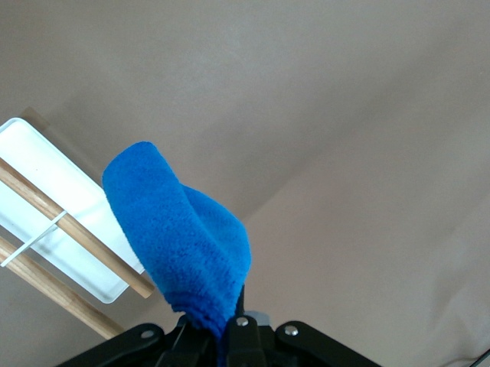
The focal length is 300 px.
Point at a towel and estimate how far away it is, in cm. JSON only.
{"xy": [187, 241], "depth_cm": 12.5}
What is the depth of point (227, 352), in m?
0.09
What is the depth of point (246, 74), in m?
0.43
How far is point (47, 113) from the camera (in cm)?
35.9
